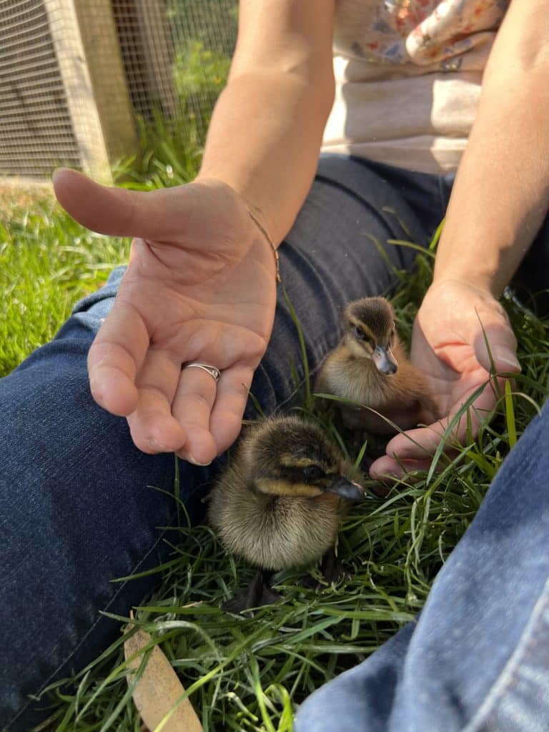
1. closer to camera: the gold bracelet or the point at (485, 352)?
point at (485, 352)
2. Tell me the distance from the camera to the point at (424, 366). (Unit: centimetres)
53.2
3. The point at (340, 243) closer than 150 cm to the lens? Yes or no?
yes
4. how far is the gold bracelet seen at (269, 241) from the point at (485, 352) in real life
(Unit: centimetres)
16.1
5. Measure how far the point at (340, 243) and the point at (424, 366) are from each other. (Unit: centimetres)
12.0
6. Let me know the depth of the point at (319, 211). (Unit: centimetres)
62.5
